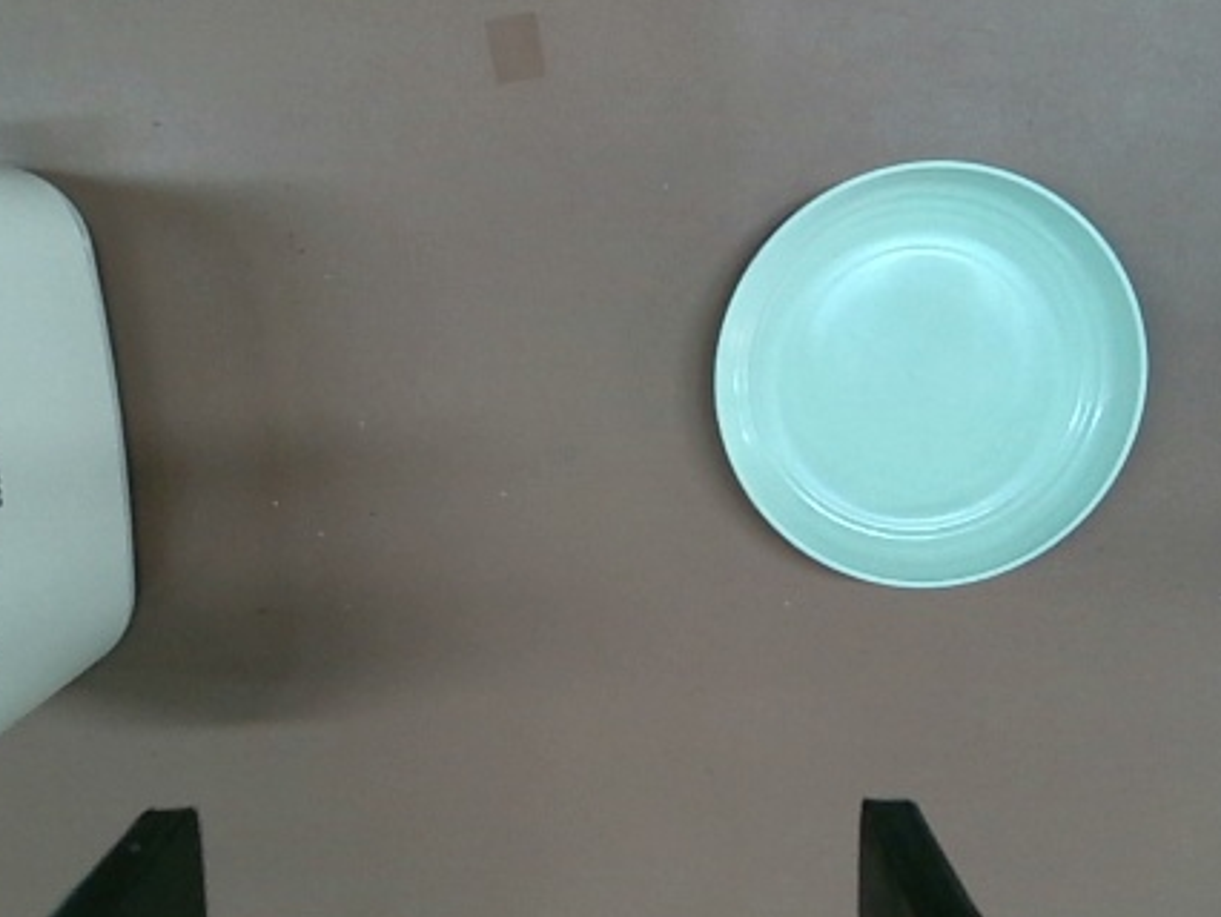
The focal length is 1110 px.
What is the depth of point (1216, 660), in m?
0.555
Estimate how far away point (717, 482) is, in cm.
55.0
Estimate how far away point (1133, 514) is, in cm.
54.5
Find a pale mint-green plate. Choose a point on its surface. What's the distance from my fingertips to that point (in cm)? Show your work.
Where the fingertips would meet: at (538, 830), depth ≈ 16.4 cm
Pale mint-green plate: at (932, 342), depth ≈ 52.9 cm
Forward = object depth - fingertip depth = 52.9 - 16.4 = 36.5 cm
Right of the fingertips ≈ 16.5 cm
Down from the fingertips ≈ -9.5 cm
Straight-line distance = √(forward² + right² + down²) = √(36.5² + 16.5² + (-9.5)²) = 41.2 cm
